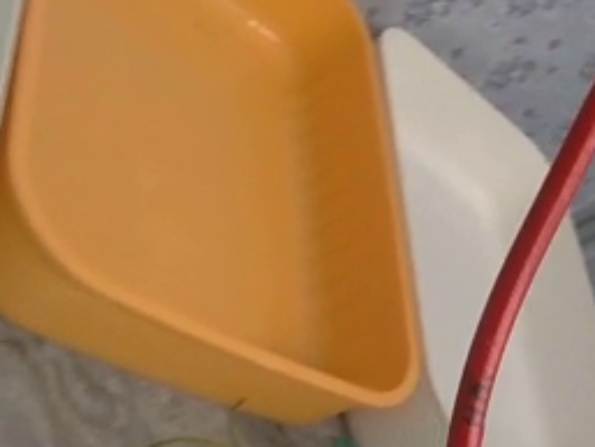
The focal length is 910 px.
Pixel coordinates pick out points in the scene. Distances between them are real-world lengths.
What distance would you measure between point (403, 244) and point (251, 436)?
0.486ft

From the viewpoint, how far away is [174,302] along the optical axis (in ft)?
1.60

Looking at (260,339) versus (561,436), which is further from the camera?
(561,436)

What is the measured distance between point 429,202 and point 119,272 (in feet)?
1.19

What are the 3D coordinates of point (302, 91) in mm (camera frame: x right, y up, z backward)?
(5, 96, -673)

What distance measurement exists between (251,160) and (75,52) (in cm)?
13.0

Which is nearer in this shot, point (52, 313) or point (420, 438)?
point (52, 313)

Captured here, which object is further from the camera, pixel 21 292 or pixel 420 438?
pixel 420 438

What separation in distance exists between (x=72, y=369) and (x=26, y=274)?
0.07m

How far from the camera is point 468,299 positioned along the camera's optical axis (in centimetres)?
73.5

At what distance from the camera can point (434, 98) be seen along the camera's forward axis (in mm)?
756

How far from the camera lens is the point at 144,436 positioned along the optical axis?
0.43 m

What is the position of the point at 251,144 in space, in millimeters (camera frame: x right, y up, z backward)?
(-29, 51, -609)

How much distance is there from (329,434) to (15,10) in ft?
0.93

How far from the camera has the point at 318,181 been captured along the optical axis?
2.032 feet

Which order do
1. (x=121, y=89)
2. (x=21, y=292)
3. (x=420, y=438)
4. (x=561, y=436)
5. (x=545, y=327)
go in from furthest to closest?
(x=545, y=327) → (x=561, y=436) → (x=121, y=89) → (x=420, y=438) → (x=21, y=292)

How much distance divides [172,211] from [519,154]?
1.350 feet

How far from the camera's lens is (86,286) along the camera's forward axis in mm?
360

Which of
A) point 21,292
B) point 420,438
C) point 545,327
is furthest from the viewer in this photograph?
point 545,327

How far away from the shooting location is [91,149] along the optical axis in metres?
0.50

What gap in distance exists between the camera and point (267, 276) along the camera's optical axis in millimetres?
553

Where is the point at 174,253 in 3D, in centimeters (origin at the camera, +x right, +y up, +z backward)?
(-6.5, -1.7, -50.5)

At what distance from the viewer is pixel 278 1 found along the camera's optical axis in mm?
669
